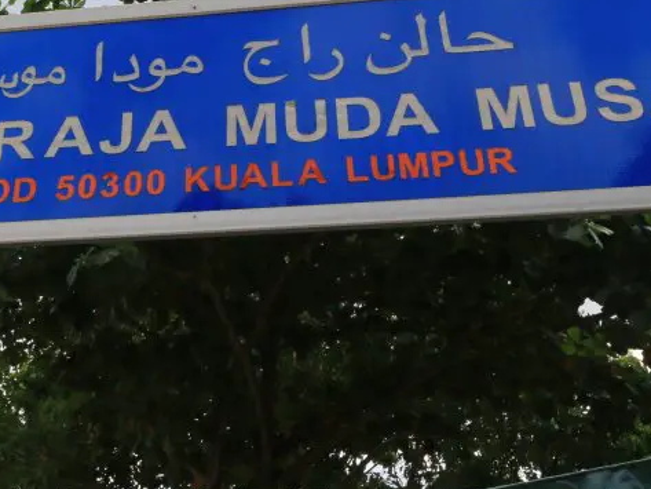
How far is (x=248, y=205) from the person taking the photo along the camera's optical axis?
1970 millimetres

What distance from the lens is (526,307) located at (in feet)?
21.0

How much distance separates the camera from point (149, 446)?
7.14 m

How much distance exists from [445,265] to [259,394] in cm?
146

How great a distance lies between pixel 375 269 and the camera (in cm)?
656

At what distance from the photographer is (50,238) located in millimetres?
1937

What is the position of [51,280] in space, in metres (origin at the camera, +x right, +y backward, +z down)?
(-1.56, -5.50, 0.21)

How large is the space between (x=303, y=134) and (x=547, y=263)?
4.10 meters

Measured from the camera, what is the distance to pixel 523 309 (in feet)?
21.0

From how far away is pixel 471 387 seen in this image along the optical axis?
698 centimetres

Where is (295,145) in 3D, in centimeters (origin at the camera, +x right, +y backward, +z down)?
(-6, -205, -21)

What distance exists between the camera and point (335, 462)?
7.80m

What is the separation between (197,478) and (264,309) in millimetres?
1236

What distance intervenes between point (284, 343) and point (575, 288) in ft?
6.90

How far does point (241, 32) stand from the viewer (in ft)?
7.46

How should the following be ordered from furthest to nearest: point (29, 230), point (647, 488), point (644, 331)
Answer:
point (644, 331), point (647, 488), point (29, 230)

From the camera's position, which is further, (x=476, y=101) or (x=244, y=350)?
(x=244, y=350)

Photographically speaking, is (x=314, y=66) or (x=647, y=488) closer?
(x=314, y=66)

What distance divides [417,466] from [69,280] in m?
4.40

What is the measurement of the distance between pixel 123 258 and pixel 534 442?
13.7ft

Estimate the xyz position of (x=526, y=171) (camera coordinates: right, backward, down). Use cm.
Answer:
(39, -201, -15)

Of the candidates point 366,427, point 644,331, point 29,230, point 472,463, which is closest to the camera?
point 29,230
